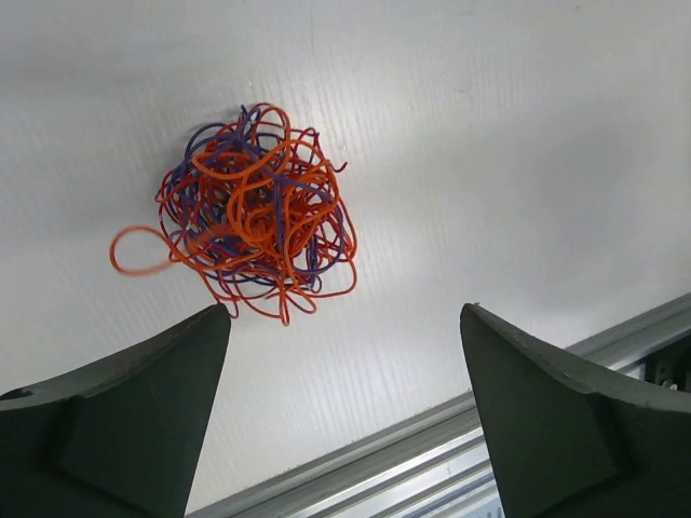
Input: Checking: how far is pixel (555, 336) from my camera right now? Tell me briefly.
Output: Estimated at 35.6 cm.
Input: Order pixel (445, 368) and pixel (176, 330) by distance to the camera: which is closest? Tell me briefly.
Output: Pixel (176, 330), it seems.
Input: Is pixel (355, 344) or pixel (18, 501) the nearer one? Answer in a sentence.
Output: It looks like pixel (18, 501) is nearer.
